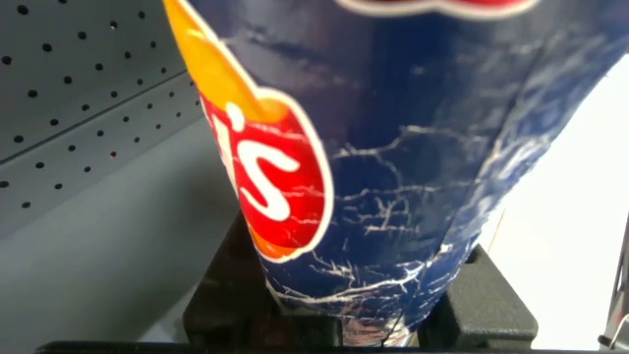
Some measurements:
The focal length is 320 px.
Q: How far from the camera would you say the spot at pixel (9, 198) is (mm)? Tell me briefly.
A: Looks like 241 mm.
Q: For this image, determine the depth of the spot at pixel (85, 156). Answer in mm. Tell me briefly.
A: Around 274 mm.
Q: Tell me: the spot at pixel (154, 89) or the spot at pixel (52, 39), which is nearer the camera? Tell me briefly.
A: The closer one is the spot at pixel (52, 39).
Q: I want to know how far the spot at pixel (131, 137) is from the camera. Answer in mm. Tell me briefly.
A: 302 mm, roughly.
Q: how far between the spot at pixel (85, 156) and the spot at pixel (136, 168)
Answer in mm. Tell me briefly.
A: approx 44 mm
